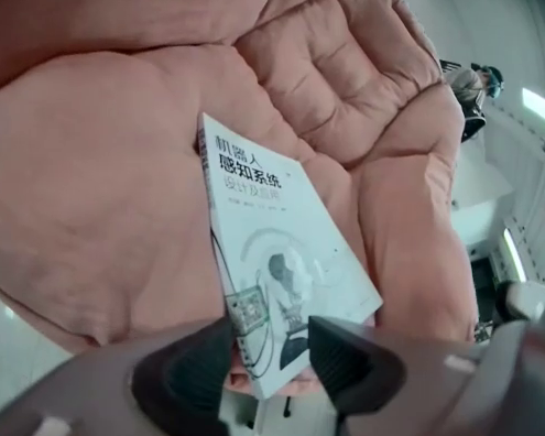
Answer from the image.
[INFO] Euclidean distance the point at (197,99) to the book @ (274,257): 6.5 inches
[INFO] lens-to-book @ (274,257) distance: 5.9 inches
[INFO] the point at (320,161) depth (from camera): 12.2 inches
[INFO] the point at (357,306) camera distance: 6.5 inches
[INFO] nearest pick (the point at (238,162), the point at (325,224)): the point at (238,162)
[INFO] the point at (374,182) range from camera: 11.9 inches
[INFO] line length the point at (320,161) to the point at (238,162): 7.8 inches
